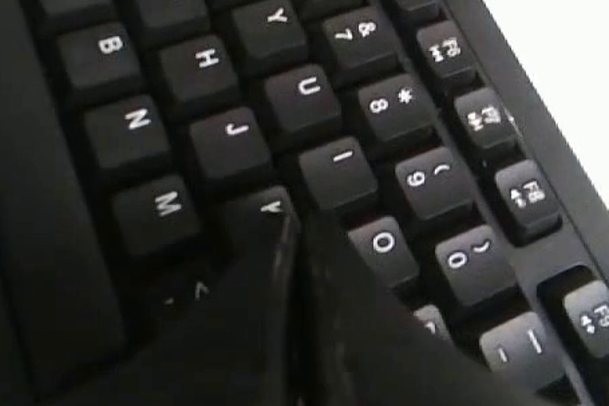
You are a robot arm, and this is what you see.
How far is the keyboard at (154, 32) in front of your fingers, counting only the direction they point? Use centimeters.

4.4 centimeters

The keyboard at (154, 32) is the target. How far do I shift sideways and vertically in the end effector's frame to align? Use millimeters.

left: 31 millimeters and up: 38 millimeters

